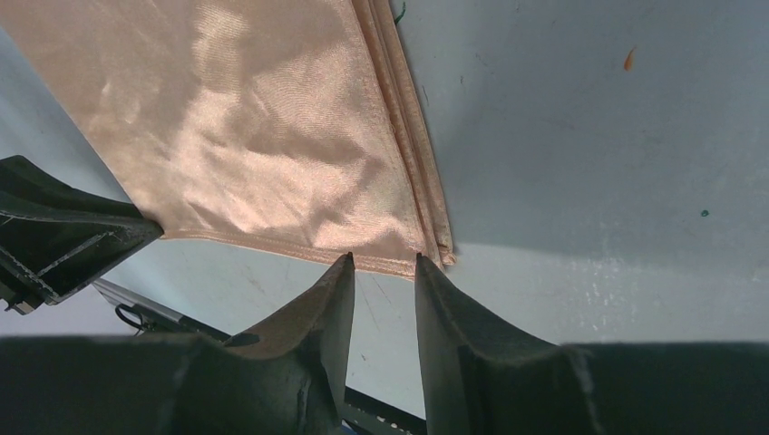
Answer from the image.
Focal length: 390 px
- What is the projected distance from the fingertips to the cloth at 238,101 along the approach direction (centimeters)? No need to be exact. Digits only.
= 6
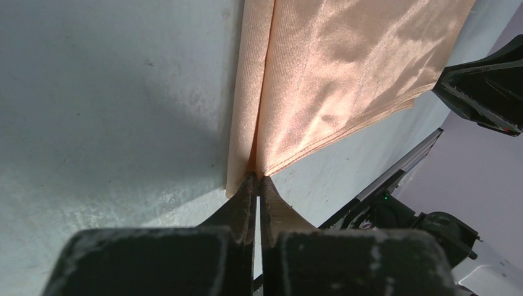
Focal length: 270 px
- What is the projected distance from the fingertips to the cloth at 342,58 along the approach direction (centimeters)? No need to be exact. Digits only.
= 5
